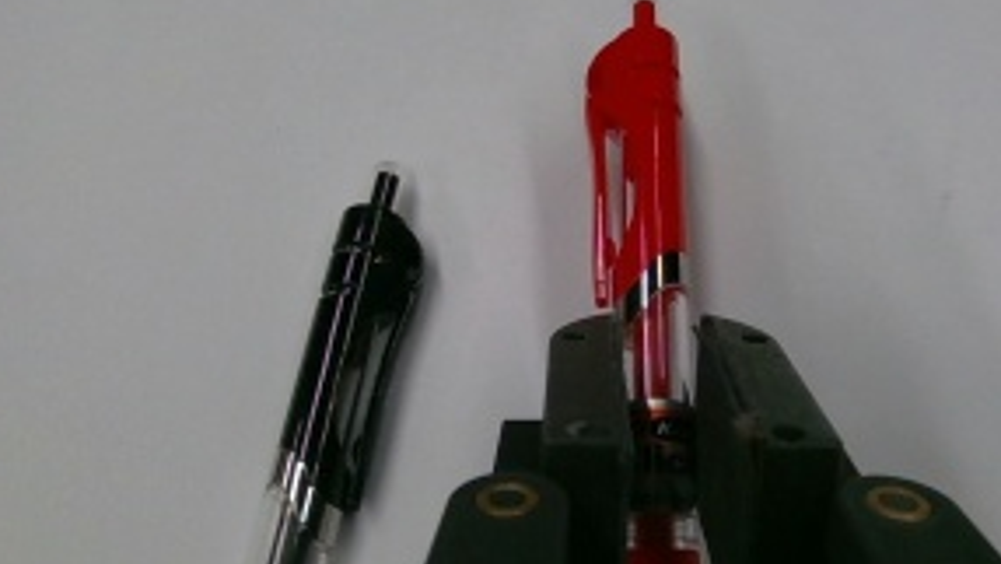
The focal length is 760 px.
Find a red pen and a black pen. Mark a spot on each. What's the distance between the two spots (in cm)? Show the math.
Red pen: pixel (635, 113), depth ≈ 10.6 cm
Black pen: pixel (372, 282), depth ≈ 12.6 cm
Offset in the image plane ≈ 4.8 cm
Depth offset = 12.6 − 10.6 = 2.0 cm
Straight-line distance = √(offset in the image plane² + depth offset²) = √(4.8² + 2.0²) = 5.2 cm
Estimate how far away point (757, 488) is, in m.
0.070
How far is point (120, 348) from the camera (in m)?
0.131
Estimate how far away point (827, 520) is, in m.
0.070
